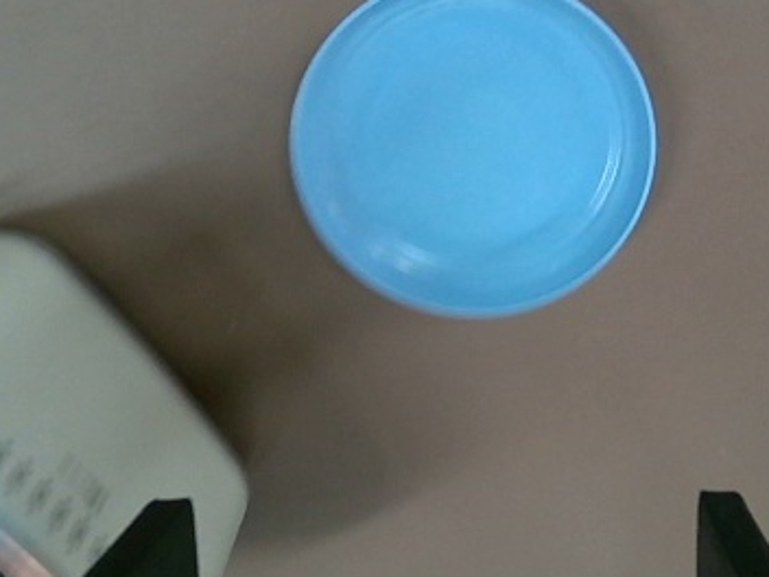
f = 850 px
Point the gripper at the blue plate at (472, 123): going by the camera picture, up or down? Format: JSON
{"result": "up"}
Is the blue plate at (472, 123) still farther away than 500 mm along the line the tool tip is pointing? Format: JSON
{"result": false}
